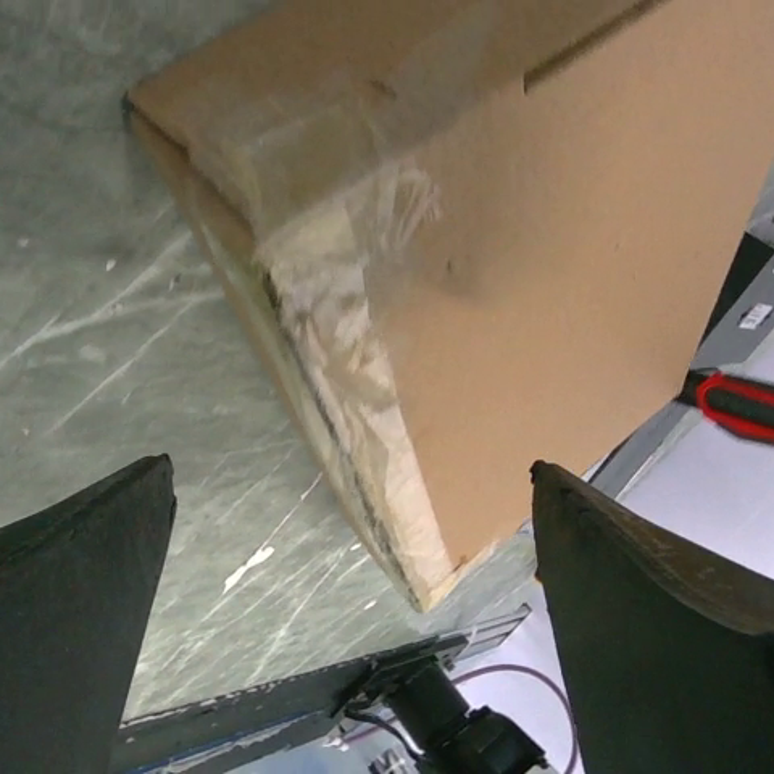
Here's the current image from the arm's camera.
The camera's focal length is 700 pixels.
range to the box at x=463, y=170 from gripper tips	6.9 cm
